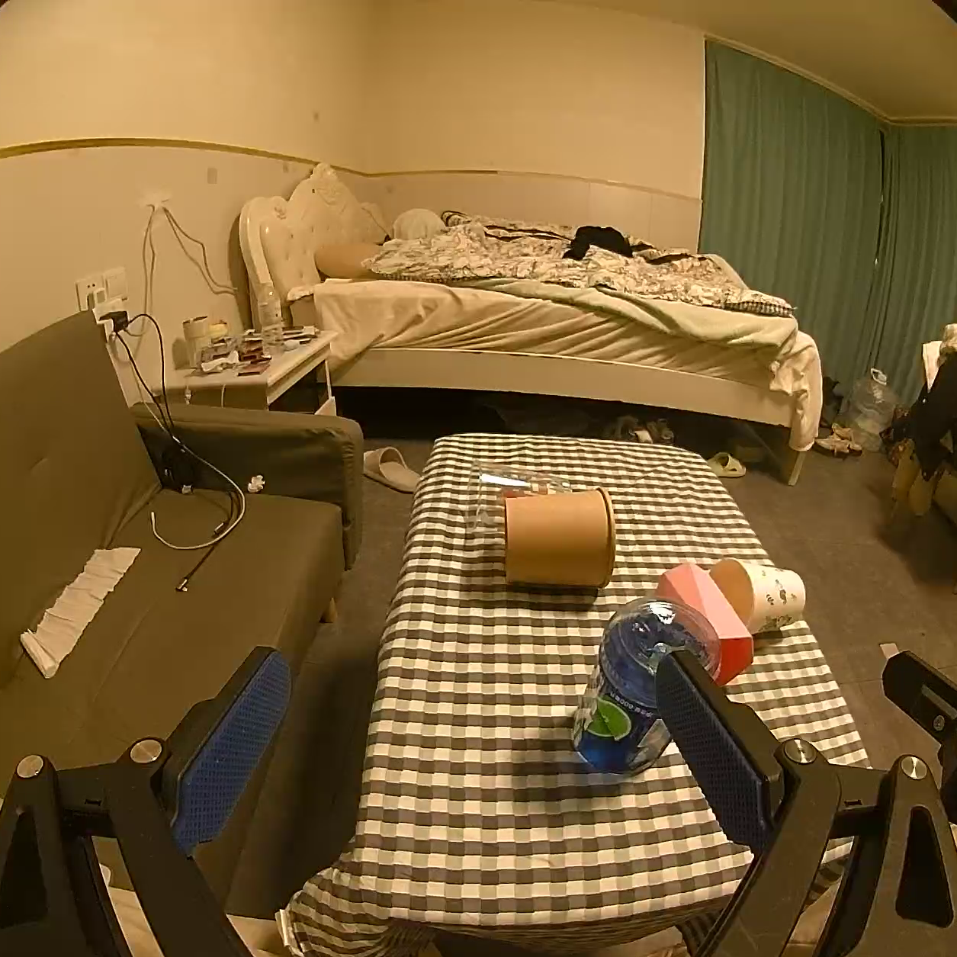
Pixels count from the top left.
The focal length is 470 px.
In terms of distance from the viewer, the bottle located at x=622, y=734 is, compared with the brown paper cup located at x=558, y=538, closer.
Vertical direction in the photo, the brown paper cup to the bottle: down.
